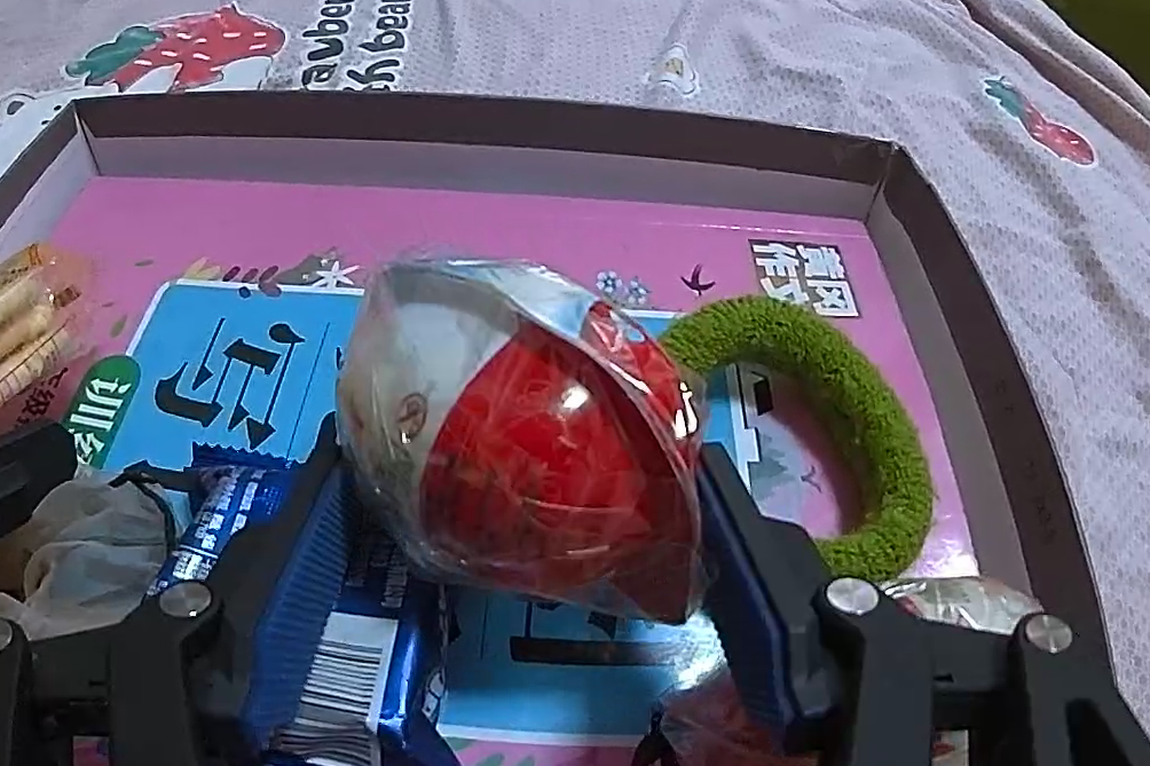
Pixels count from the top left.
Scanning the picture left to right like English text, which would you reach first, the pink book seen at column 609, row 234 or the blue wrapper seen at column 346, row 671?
the blue wrapper
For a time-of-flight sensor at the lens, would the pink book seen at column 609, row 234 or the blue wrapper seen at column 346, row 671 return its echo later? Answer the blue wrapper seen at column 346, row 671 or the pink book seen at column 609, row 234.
the pink book
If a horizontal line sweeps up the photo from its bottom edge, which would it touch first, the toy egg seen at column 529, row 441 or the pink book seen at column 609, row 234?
the toy egg
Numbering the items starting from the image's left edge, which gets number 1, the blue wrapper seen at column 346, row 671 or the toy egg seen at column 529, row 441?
the blue wrapper
